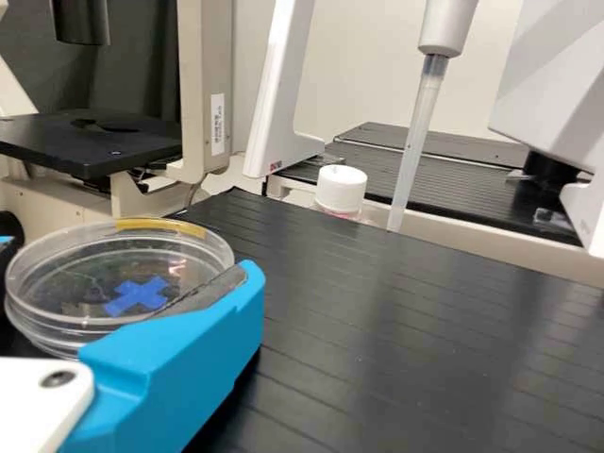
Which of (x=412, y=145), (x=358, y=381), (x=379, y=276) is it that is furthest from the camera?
(x=412, y=145)

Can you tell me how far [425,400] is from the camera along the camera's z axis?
0.525 feet

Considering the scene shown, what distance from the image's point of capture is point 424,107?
33.1cm

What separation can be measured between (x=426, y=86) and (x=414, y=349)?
0.219 m

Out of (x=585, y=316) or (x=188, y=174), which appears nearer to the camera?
(x=585, y=316)

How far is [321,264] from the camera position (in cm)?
25.0

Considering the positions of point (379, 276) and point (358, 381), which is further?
point (379, 276)

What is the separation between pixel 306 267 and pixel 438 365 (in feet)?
0.305

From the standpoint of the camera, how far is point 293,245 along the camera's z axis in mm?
270

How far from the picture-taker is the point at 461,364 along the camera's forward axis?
18.0 centimetres

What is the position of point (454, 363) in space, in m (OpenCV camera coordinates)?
(0.064, 0.058, 0.181)

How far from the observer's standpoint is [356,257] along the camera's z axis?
26.3 centimetres

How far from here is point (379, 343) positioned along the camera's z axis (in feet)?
0.616

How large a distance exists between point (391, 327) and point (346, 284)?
4.0 cm

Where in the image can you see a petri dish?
(90, 269)

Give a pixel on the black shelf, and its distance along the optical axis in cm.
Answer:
(406, 330), 19.8 cm

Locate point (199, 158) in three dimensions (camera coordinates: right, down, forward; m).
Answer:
(-0.087, -0.058, 0.365)

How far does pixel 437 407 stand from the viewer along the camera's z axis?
0.517ft

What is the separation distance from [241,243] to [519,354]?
16.1cm
